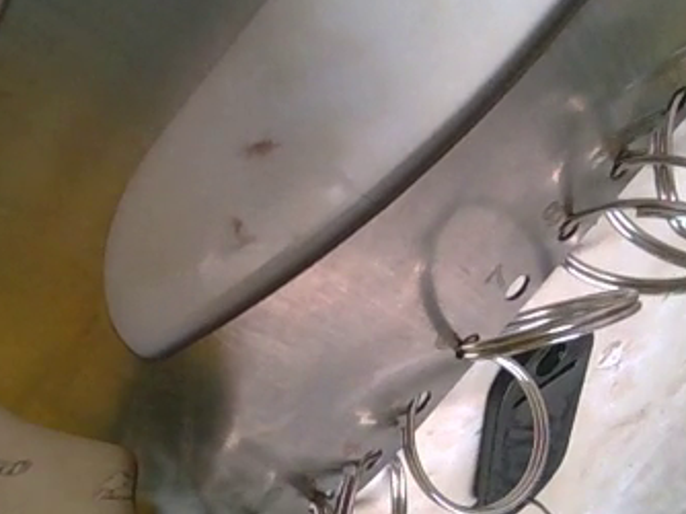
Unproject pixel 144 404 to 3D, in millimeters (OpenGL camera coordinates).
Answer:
(-20, -15, -79)

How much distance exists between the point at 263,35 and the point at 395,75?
1.6 centimetres

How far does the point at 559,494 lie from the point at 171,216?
0.143 meters

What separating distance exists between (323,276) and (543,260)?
40 mm

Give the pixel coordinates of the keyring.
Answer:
[539,434]

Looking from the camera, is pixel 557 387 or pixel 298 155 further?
pixel 557 387

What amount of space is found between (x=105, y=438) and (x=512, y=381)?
0.236 feet

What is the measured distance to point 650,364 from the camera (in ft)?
0.562

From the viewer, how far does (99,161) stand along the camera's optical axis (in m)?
0.060

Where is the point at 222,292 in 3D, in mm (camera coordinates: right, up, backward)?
(-12, -3, -77)

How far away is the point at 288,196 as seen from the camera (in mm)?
76

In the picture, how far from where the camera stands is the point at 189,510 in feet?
0.307

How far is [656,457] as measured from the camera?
218 mm

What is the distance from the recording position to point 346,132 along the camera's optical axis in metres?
0.076

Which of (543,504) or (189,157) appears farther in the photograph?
(543,504)

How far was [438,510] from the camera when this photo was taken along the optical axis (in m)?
0.145

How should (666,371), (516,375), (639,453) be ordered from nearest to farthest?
(516,375)
(666,371)
(639,453)

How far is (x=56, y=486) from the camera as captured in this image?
77mm
